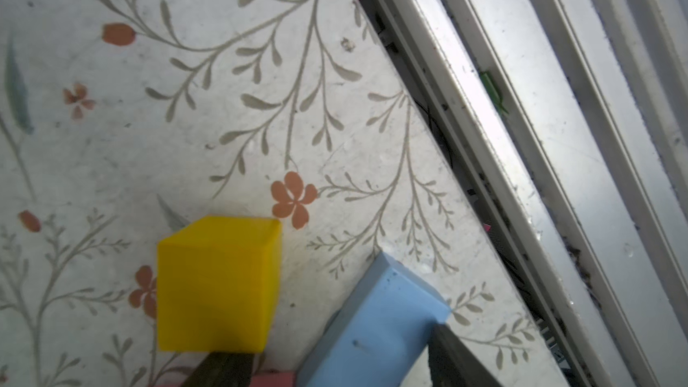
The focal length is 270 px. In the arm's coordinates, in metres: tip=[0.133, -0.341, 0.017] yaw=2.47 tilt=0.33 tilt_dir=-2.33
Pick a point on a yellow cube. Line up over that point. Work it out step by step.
Yellow cube: at (218, 286)
Going straight down, the gripper lands at: (348, 325)
Offset right in the picture ~ -0.033 m
Offset up in the picture ~ 0.029 m
Picture right, in the arm's axes = (cos(yaw), sin(yaw)) = (cos(2.47), sin(2.47)) = (-0.783, 0.622)
Picture up, in the arm's axes = (-sin(yaw), cos(yaw)) = (-0.622, -0.783)
Move = offset right * picture right + offset up * picture up = -0.033 * (-0.783, 0.622) + 0.029 * (-0.622, -0.783) = (0.008, -0.043) m
New position = tip + move = (0.133, -0.341) + (0.008, -0.043) = (0.141, -0.384) m
Length of the move = sqrt(0.008**2 + (-0.043)**2) = 0.044 m
Lined up to begin with (within 0.02 m)? 0.044 >= 0.02, so no
